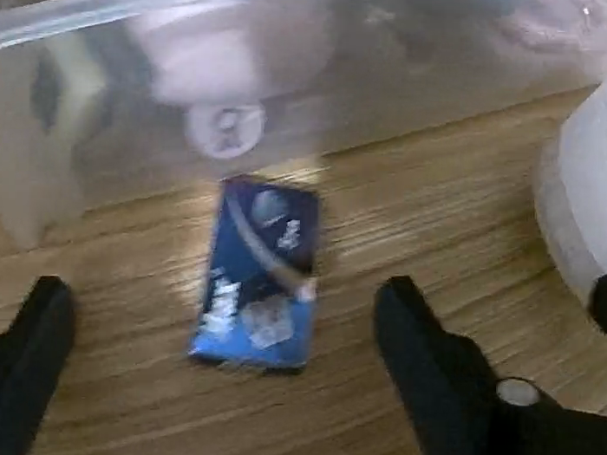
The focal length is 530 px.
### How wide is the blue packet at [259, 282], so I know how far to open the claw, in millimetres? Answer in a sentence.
The blue packet at [259, 282] has a width of 26 mm.

